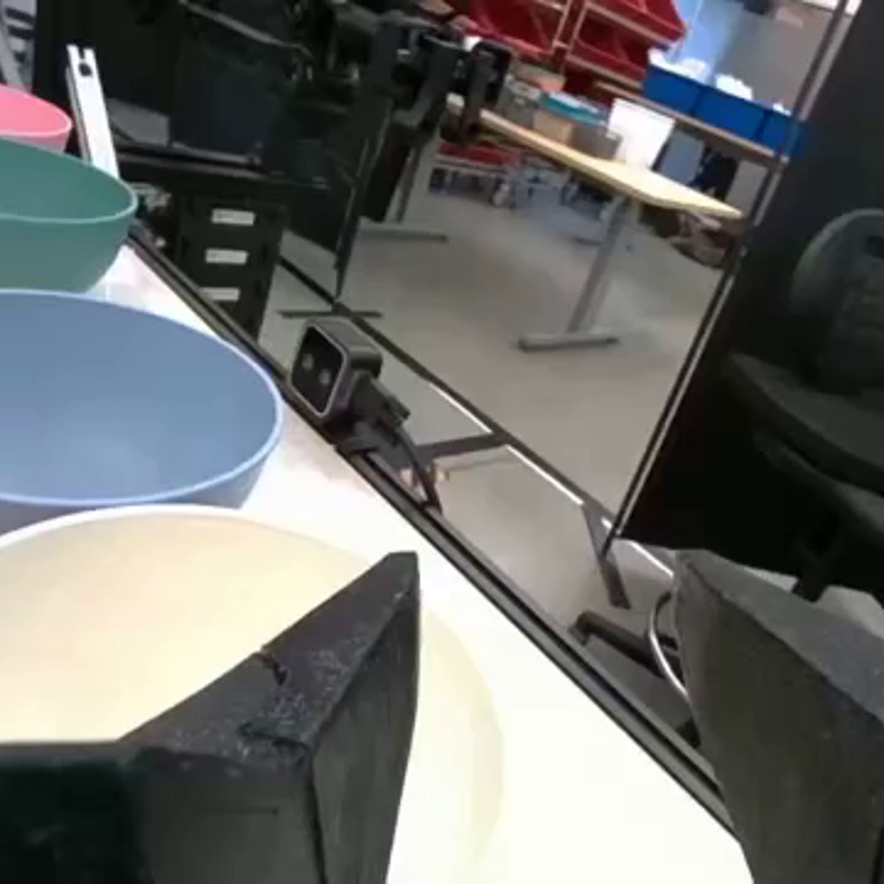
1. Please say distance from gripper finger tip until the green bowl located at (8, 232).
0.409 meters
